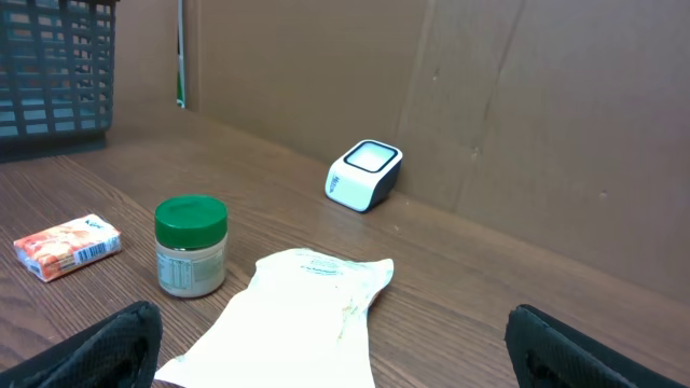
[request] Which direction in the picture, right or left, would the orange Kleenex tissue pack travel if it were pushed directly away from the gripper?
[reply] left
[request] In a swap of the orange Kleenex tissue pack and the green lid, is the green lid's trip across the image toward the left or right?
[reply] left
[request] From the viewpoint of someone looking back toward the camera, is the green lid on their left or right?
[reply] right
